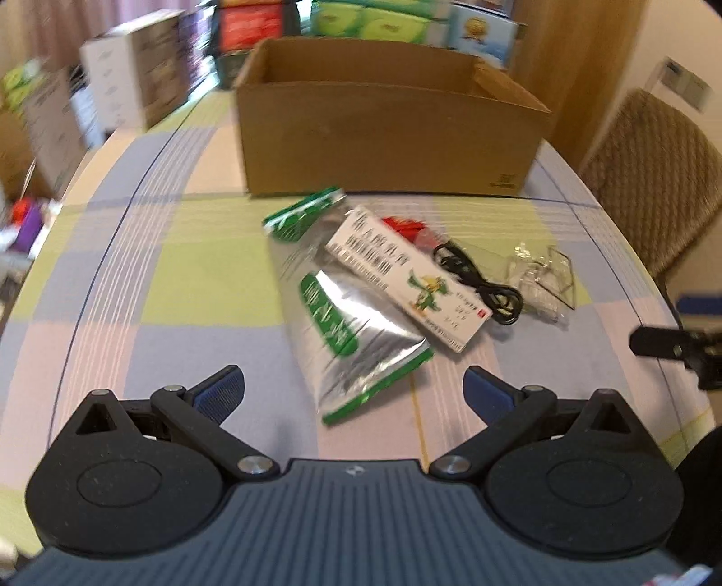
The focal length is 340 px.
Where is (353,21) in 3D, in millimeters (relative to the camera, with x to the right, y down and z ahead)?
(-3, -488, 476)

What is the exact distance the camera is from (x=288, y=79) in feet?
1.385

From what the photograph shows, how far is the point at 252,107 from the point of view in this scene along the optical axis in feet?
0.862

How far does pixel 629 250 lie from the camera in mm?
370

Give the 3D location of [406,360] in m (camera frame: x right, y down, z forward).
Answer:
(0.032, 0.045, 0.204)

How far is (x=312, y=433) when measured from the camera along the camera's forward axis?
8.15 inches

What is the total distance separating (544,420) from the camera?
0.077 meters

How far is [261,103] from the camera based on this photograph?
260mm

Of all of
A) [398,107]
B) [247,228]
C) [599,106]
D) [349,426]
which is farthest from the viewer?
[599,106]

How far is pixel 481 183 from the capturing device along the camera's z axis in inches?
14.61

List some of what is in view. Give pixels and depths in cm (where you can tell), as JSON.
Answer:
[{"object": "open cardboard box", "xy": [384, 131], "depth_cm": 30.2}, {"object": "silver-green pouch", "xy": [347, 315], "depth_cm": 21.7}, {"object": "wicker chair", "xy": [654, 180]}, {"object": "red packet", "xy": [406, 225], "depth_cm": 30.9}, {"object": "coiled black cable", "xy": [478, 280]}, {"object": "clear plastic case", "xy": [541, 275]}]

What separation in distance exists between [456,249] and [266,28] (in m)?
0.512

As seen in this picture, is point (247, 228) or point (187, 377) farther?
point (247, 228)

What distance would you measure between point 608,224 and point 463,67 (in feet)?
1.083

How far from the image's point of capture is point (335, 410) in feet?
0.671

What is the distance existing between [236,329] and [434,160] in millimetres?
260

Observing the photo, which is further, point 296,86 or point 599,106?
point 599,106

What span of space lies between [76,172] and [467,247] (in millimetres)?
1354
